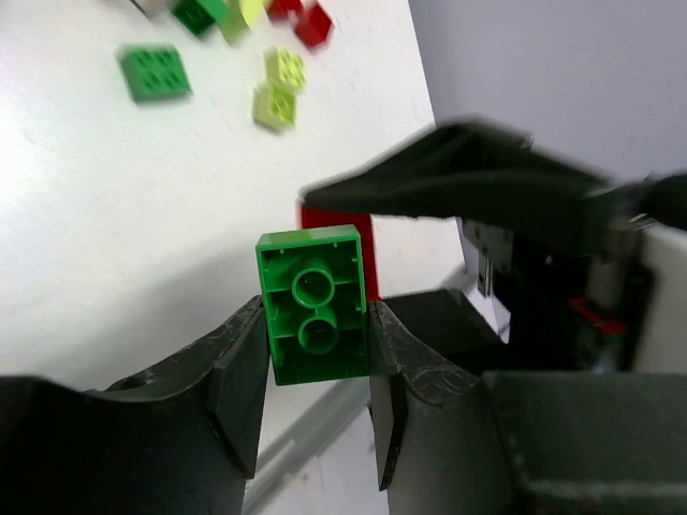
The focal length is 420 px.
* **the green brick near <284, 64> est. width:** 1.4 in
* **the green lego near <308, 267> distance from lens:** 5.3 in
* **real distance the green brick near <284, 64> to the green lego near <308, 267>:** 12.5 in
* **the green brick near <284, 64> depth:** 15.3 in
